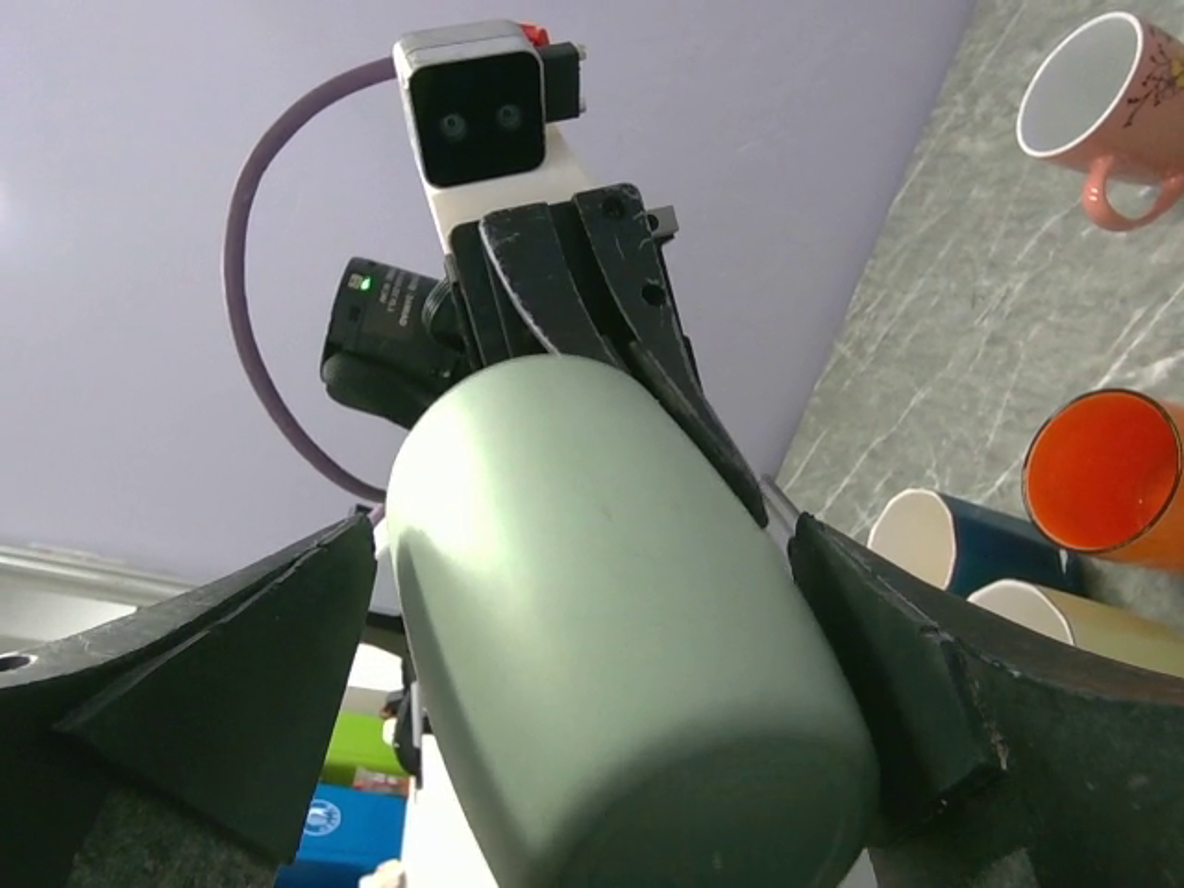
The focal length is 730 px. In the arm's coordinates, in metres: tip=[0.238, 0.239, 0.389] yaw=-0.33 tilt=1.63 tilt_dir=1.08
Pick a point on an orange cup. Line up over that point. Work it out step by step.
Orange cup: pixel (1103, 463)
Spot straight below the gripper: right of the image
Gap right in the image ≈ -0.055 m
Gap up in the image ≈ 0.198 m
Image right, in the arm's axes = (cos(yaw), sin(yaw)) = (cos(-0.33), sin(-0.33)) = (0.946, -0.324)
Image up, in the arm's axes = (-sin(yaw), cos(yaw)) = (0.324, 0.946)
Move = gap right · image right + gap up · image up = -0.055 · (0.946, -0.324) + 0.198 · (0.324, 0.946) = (0.012, 0.205) m
New position = tip + move = (0.238, 0.239) + (0.012, 0.205) = (0.250, 0.444) m
Distance to move = √(0.012² + 0.205²) = 0.205 m
Lined up to begin with (within 0.02 m)? 0.205 ≥ 0.02, so no
